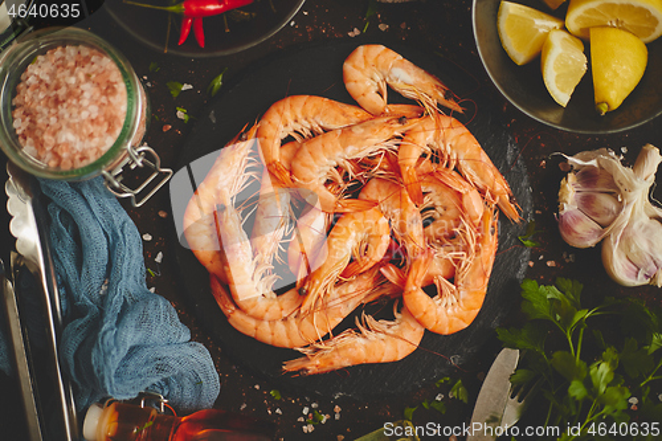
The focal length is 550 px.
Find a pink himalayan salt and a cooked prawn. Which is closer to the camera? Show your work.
Pink himalayan salt: at (69, 106), depth ≈ 32.4 cm
Cooked prawn: at (301, 321), depth ≈ 37.6 cm
Compare the depths: 32.4 < 37.6
Closer: pink himalayan salt
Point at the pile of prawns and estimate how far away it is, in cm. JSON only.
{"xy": [354, 217], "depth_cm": 36.9}
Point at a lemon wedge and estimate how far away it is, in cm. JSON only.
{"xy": [614, 65], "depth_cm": 34.4}
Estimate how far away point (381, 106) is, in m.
0.380
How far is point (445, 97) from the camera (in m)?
0.384
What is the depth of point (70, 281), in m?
0.366
